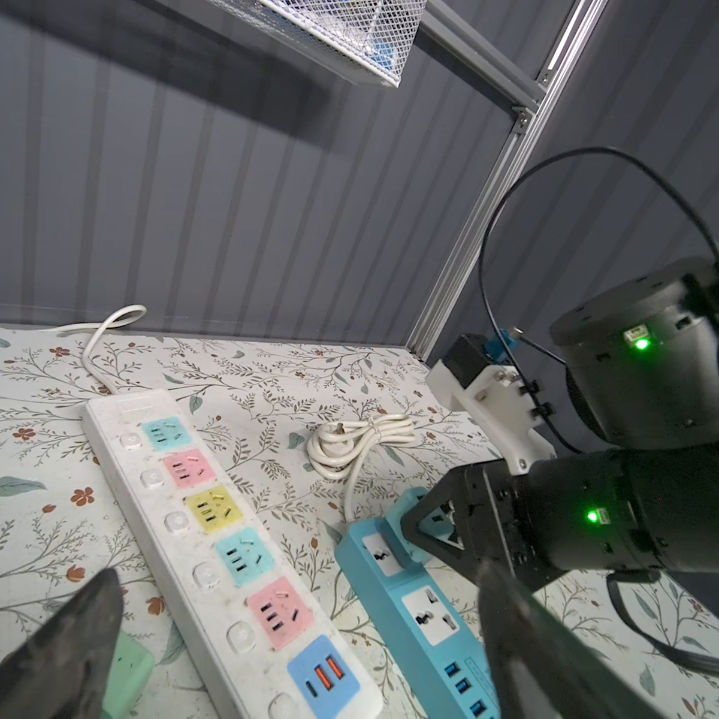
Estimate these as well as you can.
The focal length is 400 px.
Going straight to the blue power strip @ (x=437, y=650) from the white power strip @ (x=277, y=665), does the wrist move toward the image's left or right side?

Right.

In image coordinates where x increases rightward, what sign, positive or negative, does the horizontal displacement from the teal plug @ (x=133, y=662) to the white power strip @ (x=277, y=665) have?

Positive.

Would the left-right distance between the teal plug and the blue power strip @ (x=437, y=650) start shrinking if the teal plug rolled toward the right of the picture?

Yes.

